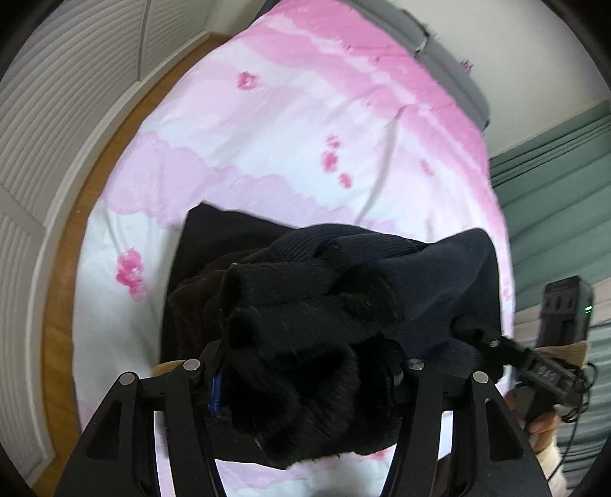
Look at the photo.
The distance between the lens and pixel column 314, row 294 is 97 millimeters.
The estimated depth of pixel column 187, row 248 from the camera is 240 millimeters.
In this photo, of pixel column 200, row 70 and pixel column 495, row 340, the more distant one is pixel column 200, row 70.
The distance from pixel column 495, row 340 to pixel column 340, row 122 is 508 millimeters.
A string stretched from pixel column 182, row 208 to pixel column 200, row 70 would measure 327 millimeters.
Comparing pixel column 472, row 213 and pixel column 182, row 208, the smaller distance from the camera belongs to pixel column 182, row 208.
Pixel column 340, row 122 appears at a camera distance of 469 millimeters.
